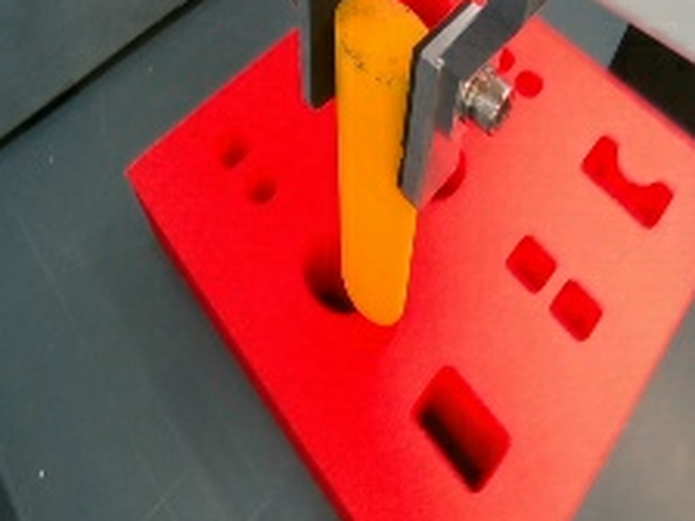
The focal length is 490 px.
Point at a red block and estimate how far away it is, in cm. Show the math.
Position in the image: (460, 441)
Edge pixels: (280, 421), (660, 117)
Apparent size = sqrt((660 - 280)^2 + (421 - 117)^2) = 487 px
True size ≈ 23.4 cm
Depth = focal length * true size / apparent size = 490 * 23.4 / 487 = 23.5 cm
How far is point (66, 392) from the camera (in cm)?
25.2
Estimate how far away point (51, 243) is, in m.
0.288
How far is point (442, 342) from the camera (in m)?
0.212
